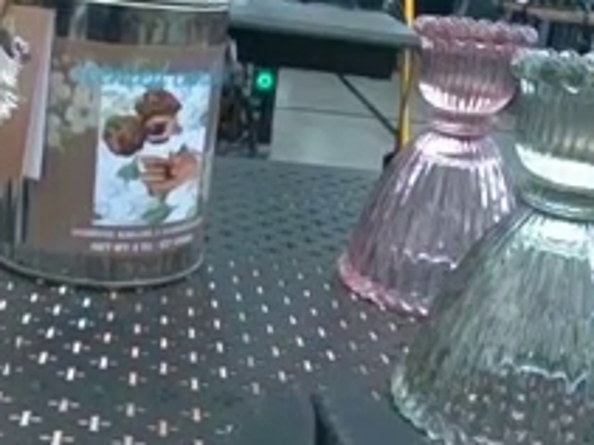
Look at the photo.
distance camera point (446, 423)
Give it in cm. 22.2
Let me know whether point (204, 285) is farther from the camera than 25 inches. no
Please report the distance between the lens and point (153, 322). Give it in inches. 10.6
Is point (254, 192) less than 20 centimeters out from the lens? no
